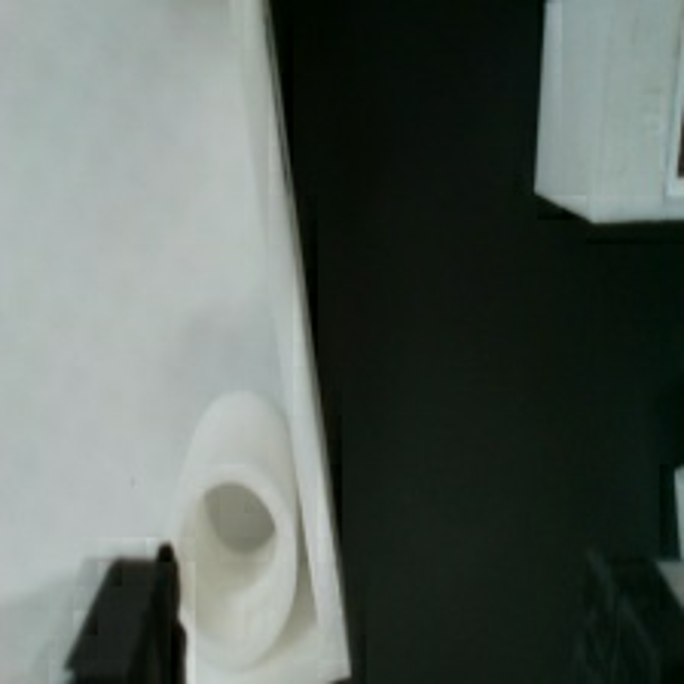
Query: How far back from the lens is pixel [172, 129] in cm? No need to be exact.
Result: About 12 cm.
Query: quick check: pixel [487, 203] or pixel [80, 108] closer to cam?
Result: Pixel [80, 108].
Query: Give me the depth of pixel [584, 416]. In cm, please. No need to be exact.
Result: About 16 cm.
Query: Find the distance between pixel [352, 645] and the camera. In cm, please. No need to be exact.
Result: About 16 cm.
Query: What's the z-distance of pixel [609, 319] from the camera in cm? No need to be exact.
Result: About 15 cm.
Query: Along the viewing direction, how far away is pixel [10, 627] in cm? No need to be exact.
Result: About 14 cm.
Query: Can you measure pixel [609, 319] to pixel [352, 645] in cm? No need to be exact.
Result: About 10 cm.
